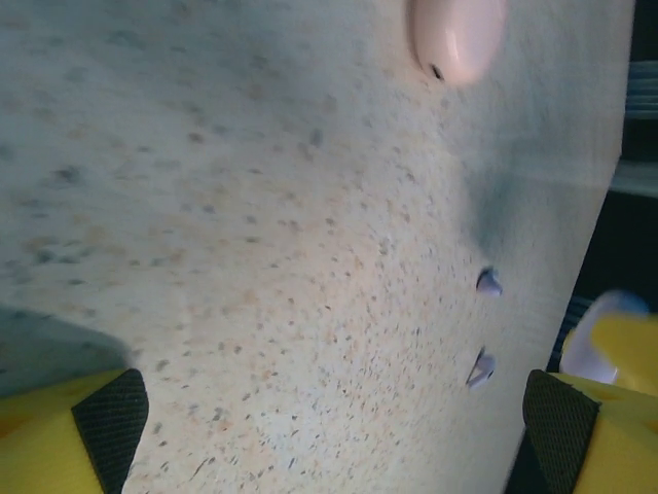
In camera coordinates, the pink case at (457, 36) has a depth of 5.4 inches.
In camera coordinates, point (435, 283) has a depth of 8.8 inches.
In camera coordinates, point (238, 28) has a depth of 3.7 inches.
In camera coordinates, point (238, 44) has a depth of 3.8 inches.
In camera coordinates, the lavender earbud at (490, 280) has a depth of 10.9 inches.
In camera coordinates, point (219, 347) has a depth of 4.5 inches.
